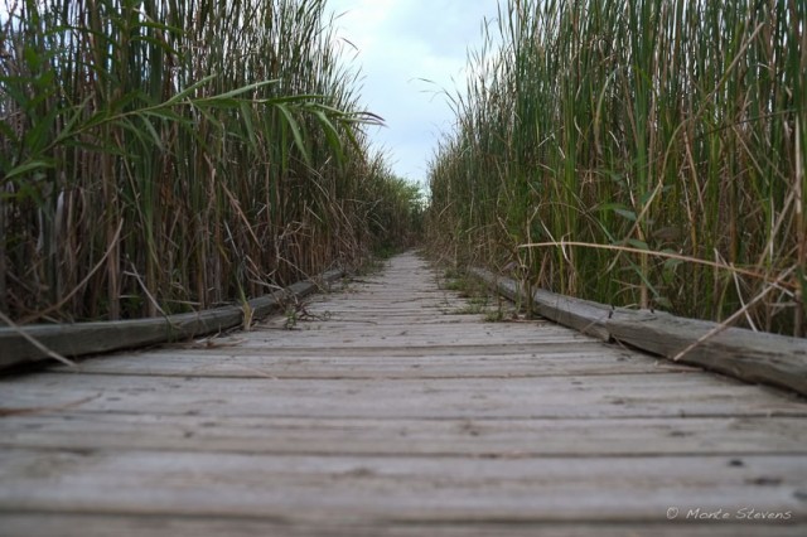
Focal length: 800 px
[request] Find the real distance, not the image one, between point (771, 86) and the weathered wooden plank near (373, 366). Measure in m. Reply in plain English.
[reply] A straight line from point (771, 86) to the weathered wooden plank near (373, 366) would be 0.93 m long.
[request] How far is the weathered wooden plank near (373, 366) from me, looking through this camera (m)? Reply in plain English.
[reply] By my estimate, the weathered wooden plank near (373, 366) is 1.48 m from the camera.
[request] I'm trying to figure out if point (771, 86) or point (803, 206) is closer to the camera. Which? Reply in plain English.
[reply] Of point (803, 206) and point (771, 86), the one nearer the lens is point (803, 206).
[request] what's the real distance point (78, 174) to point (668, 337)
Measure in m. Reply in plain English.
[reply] The real-world distance between point (78, 174) and point (668, 337) is approximately 1.15 m.
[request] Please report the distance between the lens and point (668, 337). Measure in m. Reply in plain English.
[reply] In camera coordinates, point (668, 337) has a depth of 1.41 m.
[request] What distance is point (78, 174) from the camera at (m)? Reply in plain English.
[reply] Seen from the camera, point (78, 174) lies at a depth of 1.55 m.
